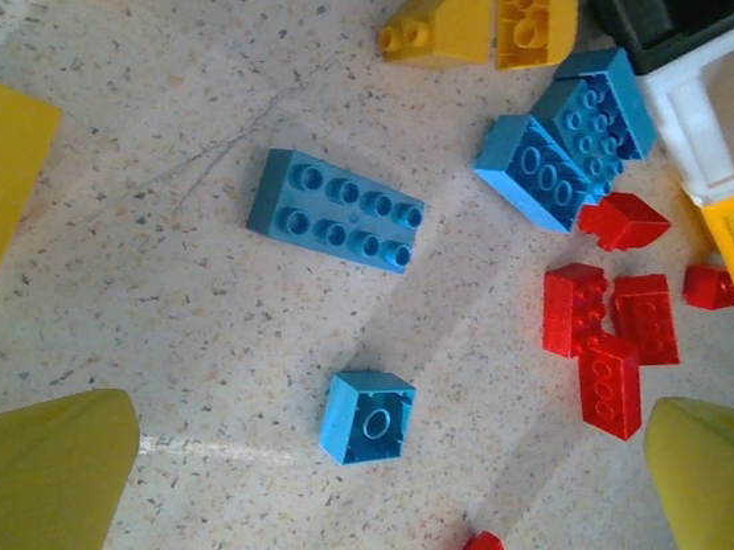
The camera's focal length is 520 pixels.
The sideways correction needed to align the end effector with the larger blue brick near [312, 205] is 2.8 centimetres left.
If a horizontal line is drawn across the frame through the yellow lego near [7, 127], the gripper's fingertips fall below it.
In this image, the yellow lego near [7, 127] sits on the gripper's left.
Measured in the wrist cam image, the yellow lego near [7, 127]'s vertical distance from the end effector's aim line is 4.1 centimetres up.
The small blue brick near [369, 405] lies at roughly 21.0 centimetres from the camera.
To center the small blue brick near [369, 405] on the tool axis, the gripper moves 0.8 centimetres left and 8.6 centimetres down.
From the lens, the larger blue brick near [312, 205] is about 18.4 centimetres away.
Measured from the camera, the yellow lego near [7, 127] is 11.8 centimetres away.
